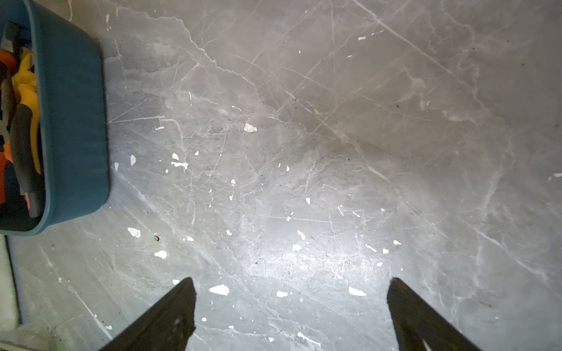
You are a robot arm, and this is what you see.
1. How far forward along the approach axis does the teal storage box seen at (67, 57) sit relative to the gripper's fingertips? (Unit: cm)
18.7 cm.
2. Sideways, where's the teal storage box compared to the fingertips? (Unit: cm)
Left: 24.6 cm.
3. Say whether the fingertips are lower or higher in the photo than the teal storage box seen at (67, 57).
Lower.
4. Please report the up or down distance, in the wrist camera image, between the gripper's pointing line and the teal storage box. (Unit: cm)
Up: 10.0 cm.
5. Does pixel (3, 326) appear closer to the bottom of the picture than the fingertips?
Yes.
